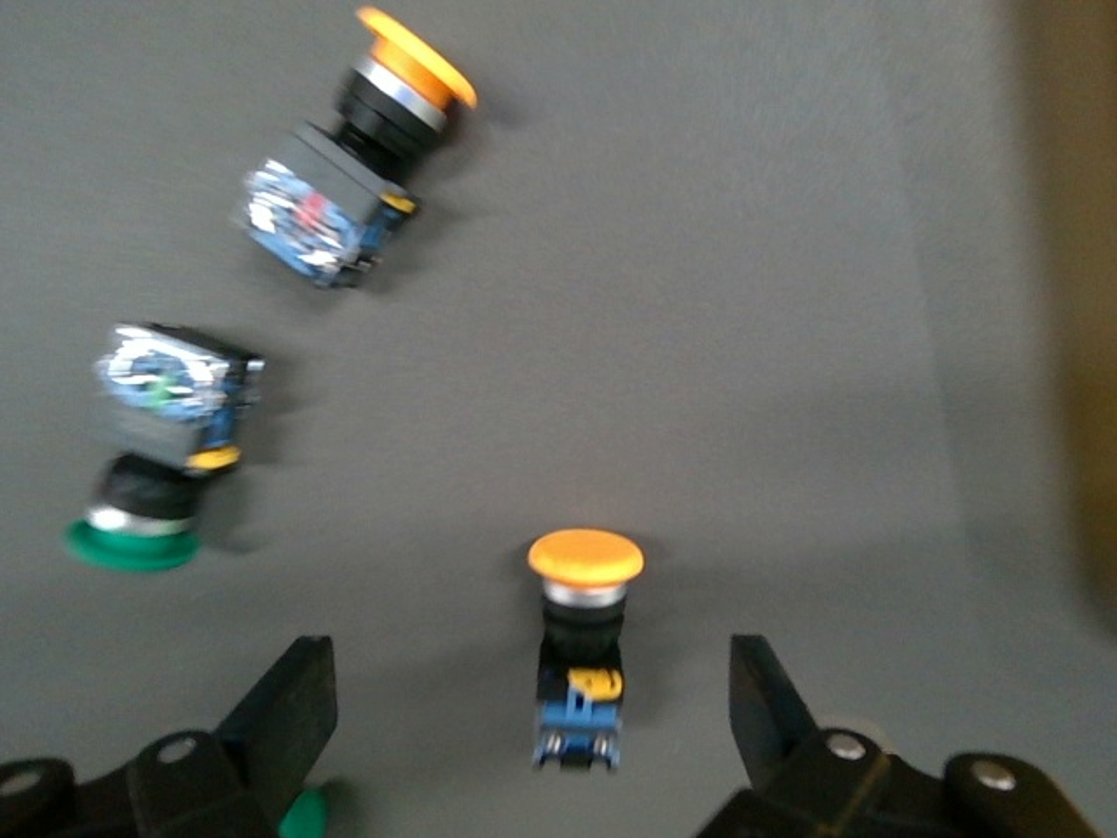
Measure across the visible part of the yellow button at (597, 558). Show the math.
Physical size ≈ 3.8 cm
Endpoints: (529, 558), (643, 558)
Apparent size = 643 − 529 = 114 px
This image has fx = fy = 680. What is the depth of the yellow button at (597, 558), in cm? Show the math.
Depth = focal length × physical size / apparent size = 680 × 3.8 / 114 = 22.7 cm
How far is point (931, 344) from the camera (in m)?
0.238
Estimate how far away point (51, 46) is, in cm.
21.9
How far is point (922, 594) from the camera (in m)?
0.254
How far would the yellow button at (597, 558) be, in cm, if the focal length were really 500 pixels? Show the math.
Depth = focal length × physical size / apparent size = 500 × 3.8 / 114 = 16.7 cm
